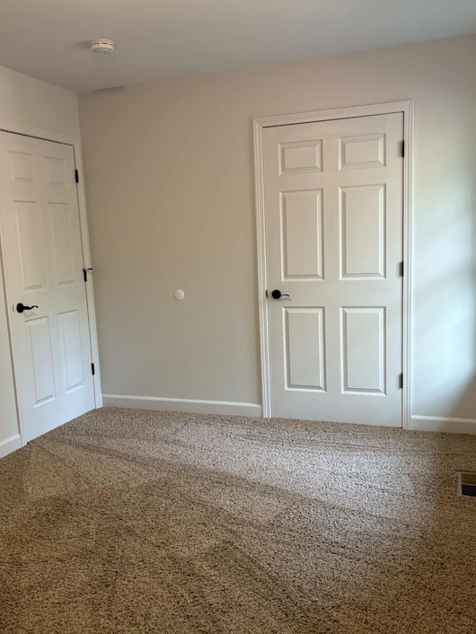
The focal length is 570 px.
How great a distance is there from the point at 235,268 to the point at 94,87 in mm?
1673

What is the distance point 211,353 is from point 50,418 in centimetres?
126

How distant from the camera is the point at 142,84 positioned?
4.20m

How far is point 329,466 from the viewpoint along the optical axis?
131 inches

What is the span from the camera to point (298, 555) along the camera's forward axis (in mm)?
2420

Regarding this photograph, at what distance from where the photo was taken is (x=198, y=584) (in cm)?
224

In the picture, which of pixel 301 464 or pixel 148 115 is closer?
pixel 301 464

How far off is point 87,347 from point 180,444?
1278 millimetres

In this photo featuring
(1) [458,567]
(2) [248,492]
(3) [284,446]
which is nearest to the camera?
(1) [458,567]

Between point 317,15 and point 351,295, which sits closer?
point 317,15

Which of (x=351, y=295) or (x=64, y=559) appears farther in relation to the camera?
(x=351, y=295)

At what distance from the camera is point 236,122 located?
4027 mm

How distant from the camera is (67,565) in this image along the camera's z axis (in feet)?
7.88

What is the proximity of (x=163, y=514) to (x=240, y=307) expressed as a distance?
1.78 metres

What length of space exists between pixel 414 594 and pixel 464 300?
6.73 ft

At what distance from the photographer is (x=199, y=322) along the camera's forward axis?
14.2 feet

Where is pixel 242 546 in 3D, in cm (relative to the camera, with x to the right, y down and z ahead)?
(2, 101, 250)

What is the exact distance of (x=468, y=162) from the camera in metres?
3.55

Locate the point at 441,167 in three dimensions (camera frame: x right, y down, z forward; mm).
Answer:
(1259, -924, 3608)

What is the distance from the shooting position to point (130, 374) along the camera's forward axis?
4.60 meters

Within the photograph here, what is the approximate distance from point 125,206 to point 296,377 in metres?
1.83

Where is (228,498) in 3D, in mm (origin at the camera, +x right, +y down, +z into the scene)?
(-49, 946, 2961)

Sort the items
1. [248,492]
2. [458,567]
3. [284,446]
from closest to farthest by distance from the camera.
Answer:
[458,567], [248,492], [284,446]
